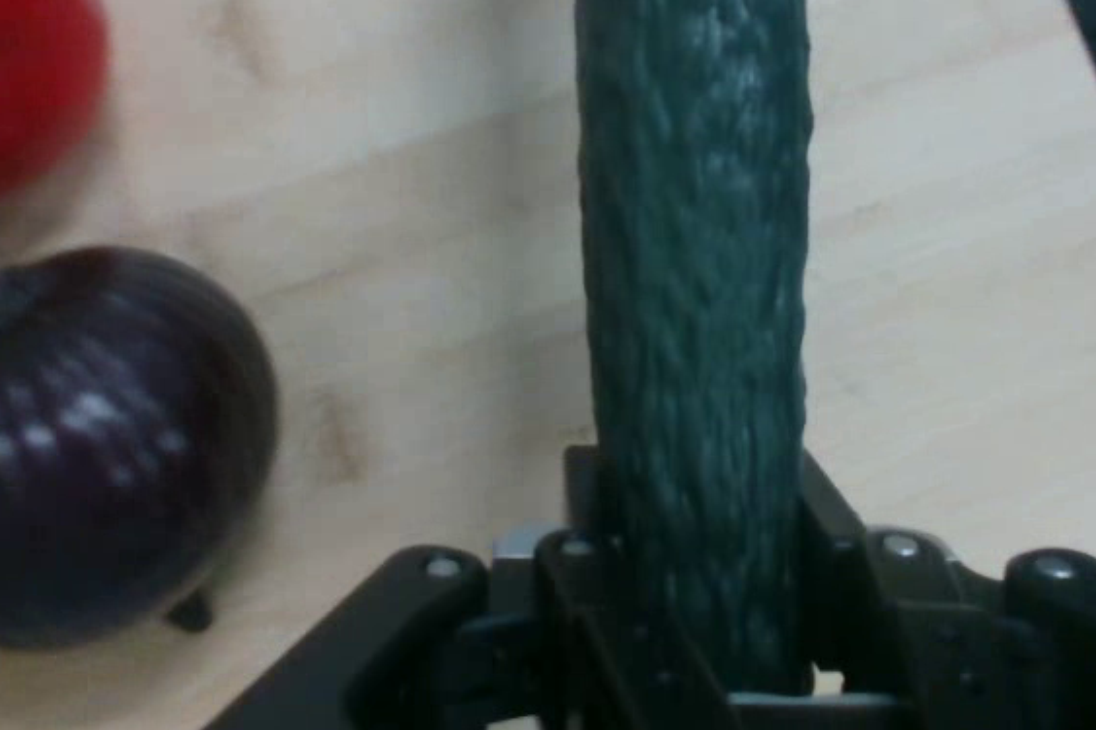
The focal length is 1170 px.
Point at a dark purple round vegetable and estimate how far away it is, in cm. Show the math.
Pixel: (74, 425)
Opposite edges: (73, 252), (73, 643)
Span in pixels = 643 - 252 = 391 px
Actual span ≈ 7.1 cm
Depth = focal length * actual span / span in pixels = 1170 * 7.1 / 391 = 21.2 cm
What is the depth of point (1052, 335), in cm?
27.1
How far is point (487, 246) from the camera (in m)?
0.273
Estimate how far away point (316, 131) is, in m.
0.277
